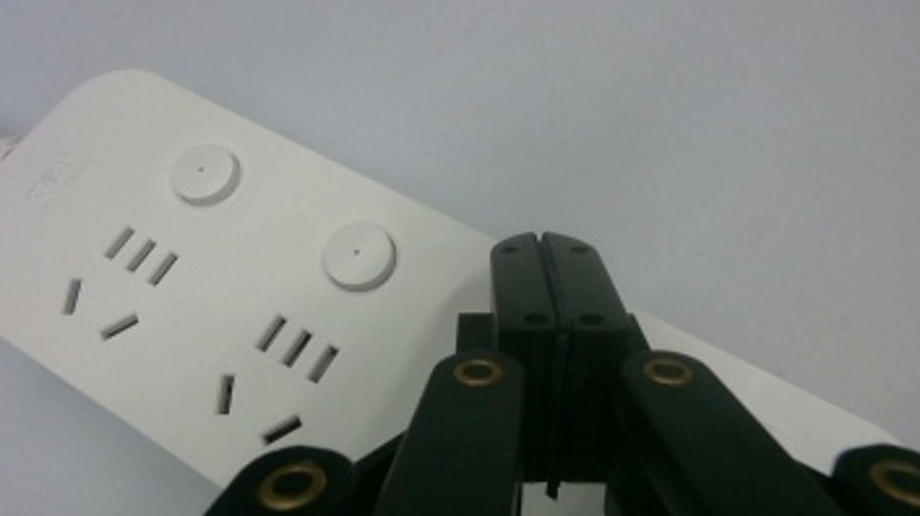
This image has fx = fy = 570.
Q: How far is the round button located at <360, 254> from me, looking through this camera?
A: 11.6 cm
Q: How far is the power strip located at <238, 290> from me, looking through this camera?
A: 11.7 cm
Q: From the power strip located at <238, 290>, how far is the round button located at <360, 254>?
A: 2.7 cm
